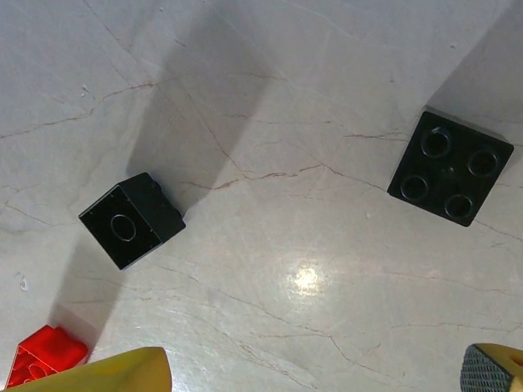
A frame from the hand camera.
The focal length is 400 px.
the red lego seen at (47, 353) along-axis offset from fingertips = 0.100 m
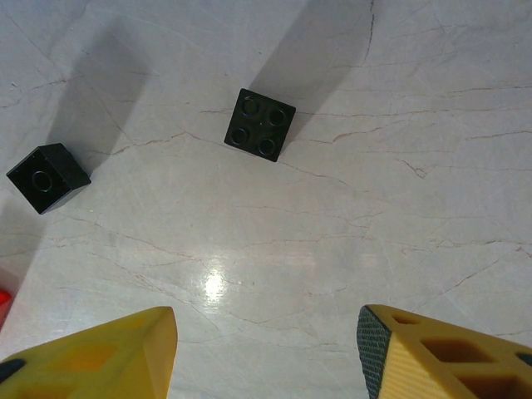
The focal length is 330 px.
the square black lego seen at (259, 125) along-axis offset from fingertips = 0.108 m
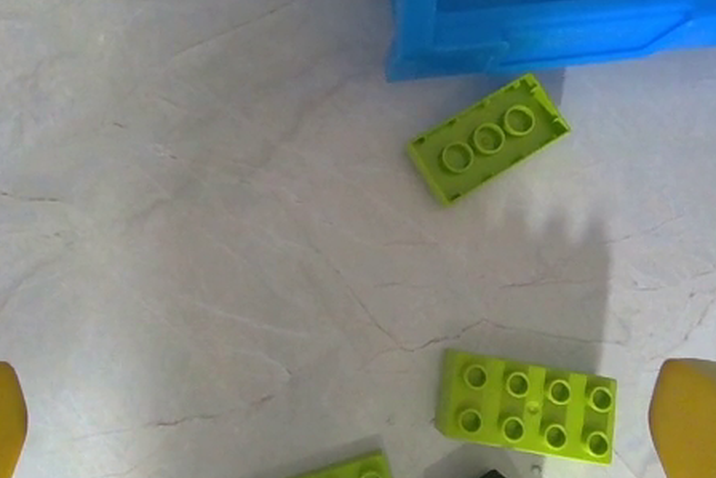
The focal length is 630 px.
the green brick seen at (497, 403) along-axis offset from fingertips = 0.102 m
